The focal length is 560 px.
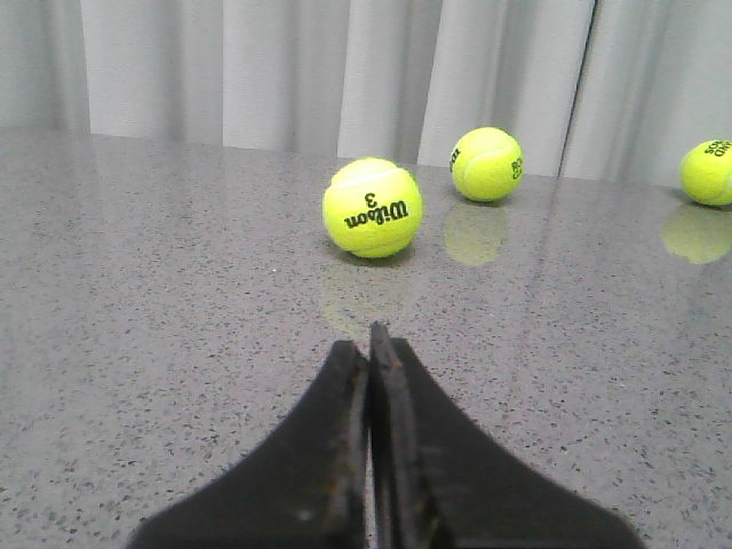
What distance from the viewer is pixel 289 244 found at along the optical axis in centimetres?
43.1

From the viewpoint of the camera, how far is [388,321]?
32.8cm

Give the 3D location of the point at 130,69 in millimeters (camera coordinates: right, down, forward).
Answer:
(-279, -212, 668)

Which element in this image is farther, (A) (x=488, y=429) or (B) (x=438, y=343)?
(B) (x=438, y=343)

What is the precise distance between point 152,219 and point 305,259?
0.503ft

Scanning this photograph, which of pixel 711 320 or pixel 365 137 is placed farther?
pixel 365 137

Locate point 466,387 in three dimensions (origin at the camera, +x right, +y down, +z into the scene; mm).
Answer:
(48, 67, 274)

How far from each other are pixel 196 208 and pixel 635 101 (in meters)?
0.494

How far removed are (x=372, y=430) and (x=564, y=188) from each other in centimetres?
56.1

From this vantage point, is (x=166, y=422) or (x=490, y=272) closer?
(x=166, y=422)

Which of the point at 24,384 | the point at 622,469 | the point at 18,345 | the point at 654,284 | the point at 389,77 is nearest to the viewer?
the point at 622,469

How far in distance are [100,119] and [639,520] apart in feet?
2.271

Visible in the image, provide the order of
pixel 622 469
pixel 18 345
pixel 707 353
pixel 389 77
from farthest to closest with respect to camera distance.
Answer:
1. pixel 389 77
2. pixel 707 353
3. pixel 18 345
4. pixel 622 469

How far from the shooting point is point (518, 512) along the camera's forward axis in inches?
2.41

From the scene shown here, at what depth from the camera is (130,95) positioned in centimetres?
68.1

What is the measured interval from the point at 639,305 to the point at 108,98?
61.9 centimetres

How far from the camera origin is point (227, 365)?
28.0 centimetres

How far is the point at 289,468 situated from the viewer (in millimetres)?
71

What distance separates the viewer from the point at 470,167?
524 millimetres

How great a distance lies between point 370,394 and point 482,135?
1.500ft

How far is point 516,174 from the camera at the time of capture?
53.0cm

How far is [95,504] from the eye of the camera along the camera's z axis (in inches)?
7.85

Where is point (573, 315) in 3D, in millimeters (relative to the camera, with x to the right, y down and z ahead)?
(128, 41, 348)
